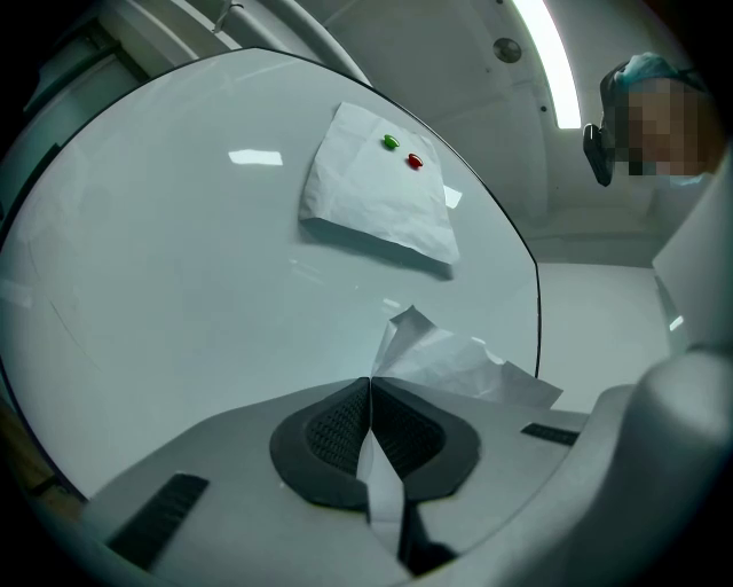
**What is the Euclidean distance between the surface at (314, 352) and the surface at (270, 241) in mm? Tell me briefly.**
roughly 97 mm

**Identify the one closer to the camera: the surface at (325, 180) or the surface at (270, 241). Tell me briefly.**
I'd say the surface at (270, 241).

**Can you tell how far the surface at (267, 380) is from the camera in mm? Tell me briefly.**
Roughly 108 mm from the viewpoint.

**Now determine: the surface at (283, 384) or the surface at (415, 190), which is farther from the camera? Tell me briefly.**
That's the surface at (415, 190).

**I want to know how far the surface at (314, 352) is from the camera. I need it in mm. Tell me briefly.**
About 127 mm from the camera.

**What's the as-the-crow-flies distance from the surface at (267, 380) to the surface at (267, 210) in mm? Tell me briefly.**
~139 mm

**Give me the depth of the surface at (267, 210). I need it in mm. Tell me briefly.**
Depth: 131 mm.

